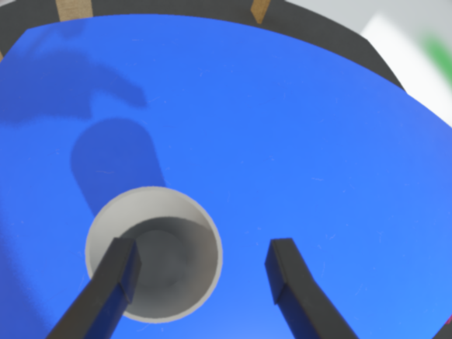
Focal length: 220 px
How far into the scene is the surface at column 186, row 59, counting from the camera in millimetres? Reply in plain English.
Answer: In camera coordinates, the surface at column 186, row 59 has a depth of 315 millimetres.
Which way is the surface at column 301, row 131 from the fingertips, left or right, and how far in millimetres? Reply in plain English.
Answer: The arm's lateral step to align the jaws with the surface at column 301, row 131 is 144 millimetres right.
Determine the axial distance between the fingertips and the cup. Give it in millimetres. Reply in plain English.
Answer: Counting only the direction the gripper points, the cup is ahead of the jaw tips by 78 millimetres.
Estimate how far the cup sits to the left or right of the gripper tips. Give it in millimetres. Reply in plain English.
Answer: The left/right displacement of the cup relative to the tool tip is 39 millimetres left.
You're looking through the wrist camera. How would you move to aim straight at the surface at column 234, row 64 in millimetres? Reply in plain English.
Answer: Centering the claw on the surface at column 234, row 64 means moving it 51 millimetres right and 90 millimetres up.
